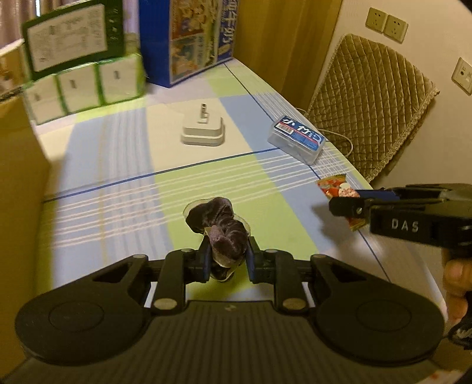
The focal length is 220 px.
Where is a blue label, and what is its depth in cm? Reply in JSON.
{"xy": [296, 142], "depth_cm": 31.4}
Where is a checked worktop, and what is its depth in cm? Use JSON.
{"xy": [118, 165], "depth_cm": 27.9}
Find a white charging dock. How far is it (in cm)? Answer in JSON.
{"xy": [203, 130], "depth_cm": 30.7}
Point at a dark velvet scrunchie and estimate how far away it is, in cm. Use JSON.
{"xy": [219, 227], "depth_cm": 14.7}
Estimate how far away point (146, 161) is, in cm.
29.0
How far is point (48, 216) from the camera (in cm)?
21.0
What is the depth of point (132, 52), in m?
0.336
